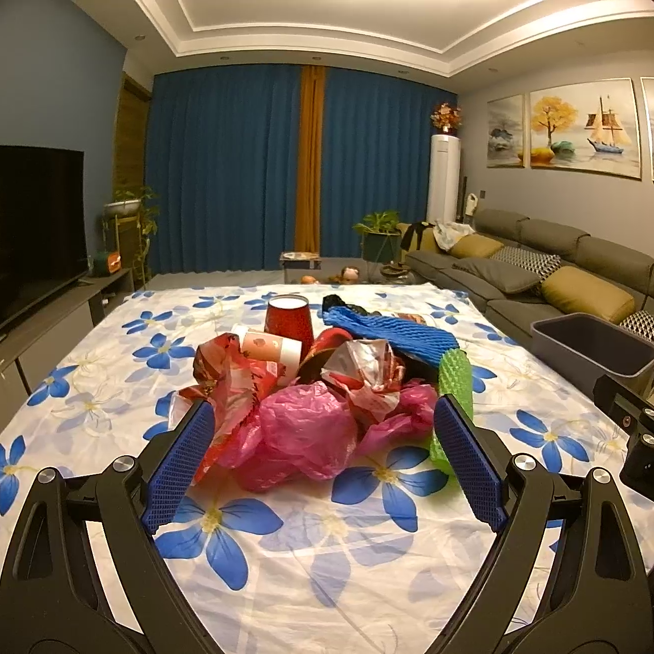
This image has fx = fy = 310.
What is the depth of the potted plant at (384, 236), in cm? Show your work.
Real size: about 20.2 cm
Edges: (361, 240), (400, 234)
Size in the image = sqrt((400 - 361)^2 + (240 - 234)^2) = 39 px
Distance = focal length * real size / size in the image = 310 * 20.2 / 39 = 160.6 cm
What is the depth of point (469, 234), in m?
2.559
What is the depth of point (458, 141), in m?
2.824
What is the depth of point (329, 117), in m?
2.854
